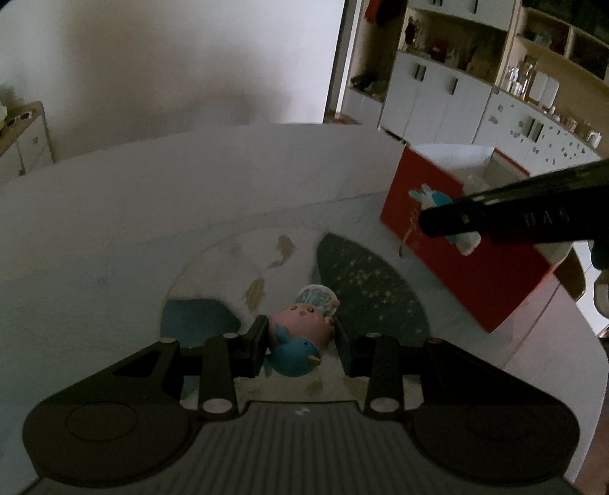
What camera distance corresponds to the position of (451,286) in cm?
28.8

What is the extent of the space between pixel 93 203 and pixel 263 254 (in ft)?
0.84

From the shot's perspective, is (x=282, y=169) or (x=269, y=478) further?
(x=282, y=169)

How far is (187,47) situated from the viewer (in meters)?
0.80

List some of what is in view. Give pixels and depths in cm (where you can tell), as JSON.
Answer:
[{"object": "white table", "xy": [190, 198], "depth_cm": 34.1}, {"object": "red box", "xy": [456, 251]}, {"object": "pink figurine", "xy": [300, 324], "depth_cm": 13.4}, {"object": "patterned mat", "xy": [365, 282], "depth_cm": 28.1}]

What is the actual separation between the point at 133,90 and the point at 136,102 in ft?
0.18

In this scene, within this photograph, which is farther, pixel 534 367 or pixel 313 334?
pixel 534 367

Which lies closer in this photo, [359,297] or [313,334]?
[313,334]

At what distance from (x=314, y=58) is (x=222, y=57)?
428 mm

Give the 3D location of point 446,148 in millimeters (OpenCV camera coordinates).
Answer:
(197, -144, 337)

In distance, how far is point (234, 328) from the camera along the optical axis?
8.89 inches

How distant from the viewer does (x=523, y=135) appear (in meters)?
1.34

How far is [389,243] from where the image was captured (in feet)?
1.09

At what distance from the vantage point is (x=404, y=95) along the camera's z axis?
212.0cm

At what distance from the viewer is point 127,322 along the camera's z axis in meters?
0.21

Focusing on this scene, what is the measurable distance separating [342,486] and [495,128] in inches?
86.18

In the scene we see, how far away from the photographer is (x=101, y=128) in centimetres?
83.5

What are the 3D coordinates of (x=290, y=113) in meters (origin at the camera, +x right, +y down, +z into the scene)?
(-0.054, -0.663, 1.241)
